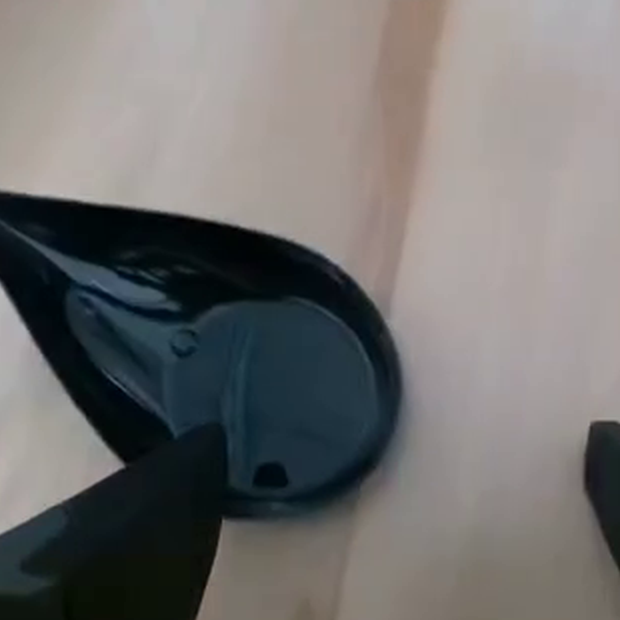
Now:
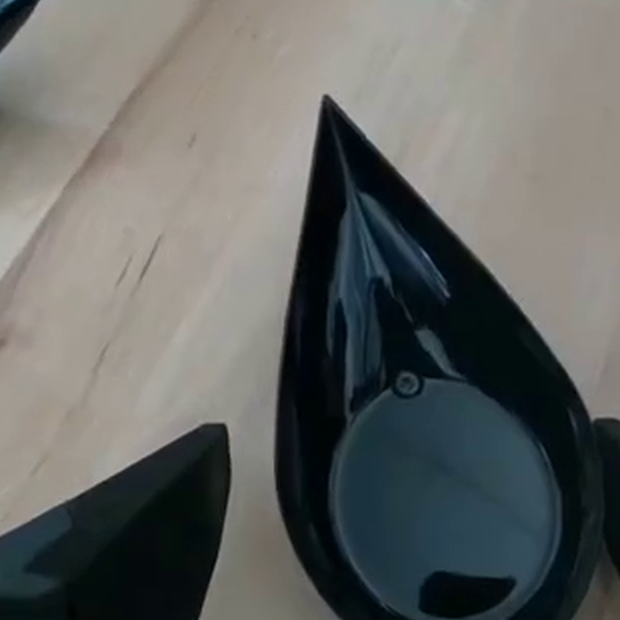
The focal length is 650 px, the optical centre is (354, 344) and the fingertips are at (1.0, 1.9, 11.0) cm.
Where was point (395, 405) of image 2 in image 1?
[183, 361]
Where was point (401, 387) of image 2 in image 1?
[177, 347]
